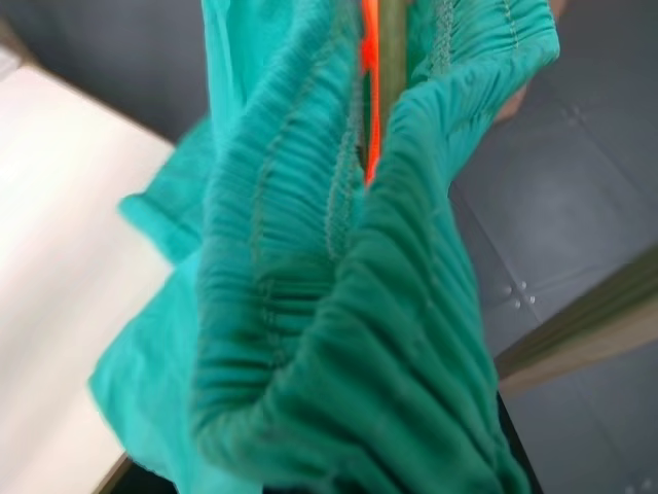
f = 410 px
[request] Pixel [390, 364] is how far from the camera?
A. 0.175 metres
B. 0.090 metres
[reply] B.
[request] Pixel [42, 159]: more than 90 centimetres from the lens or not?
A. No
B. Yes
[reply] A.
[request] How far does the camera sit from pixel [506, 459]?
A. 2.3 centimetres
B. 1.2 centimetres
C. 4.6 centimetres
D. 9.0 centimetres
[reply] D.
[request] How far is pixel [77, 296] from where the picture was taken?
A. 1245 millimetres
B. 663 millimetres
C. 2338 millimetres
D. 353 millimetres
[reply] D.
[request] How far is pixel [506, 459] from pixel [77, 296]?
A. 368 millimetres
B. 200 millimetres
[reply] A.
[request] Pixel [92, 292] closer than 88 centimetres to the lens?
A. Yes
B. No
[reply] A.
